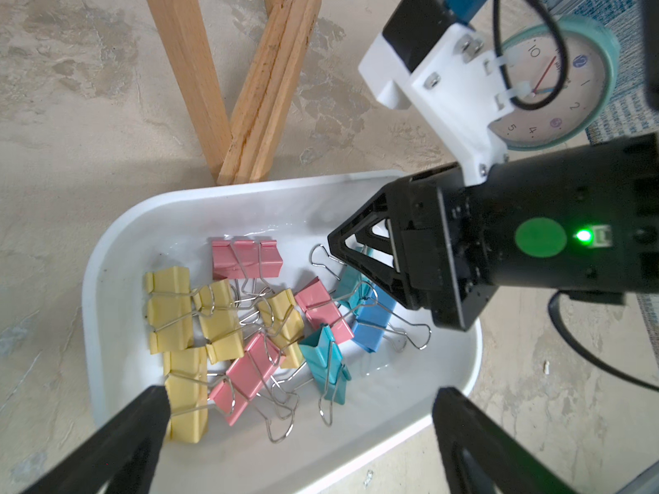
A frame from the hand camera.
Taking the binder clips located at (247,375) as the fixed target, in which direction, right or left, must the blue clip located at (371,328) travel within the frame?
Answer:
Left.
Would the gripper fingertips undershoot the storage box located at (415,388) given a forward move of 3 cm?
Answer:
Yes.
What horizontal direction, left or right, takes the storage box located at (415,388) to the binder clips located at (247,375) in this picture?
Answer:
Left.
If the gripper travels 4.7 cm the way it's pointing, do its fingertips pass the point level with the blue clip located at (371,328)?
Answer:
No.
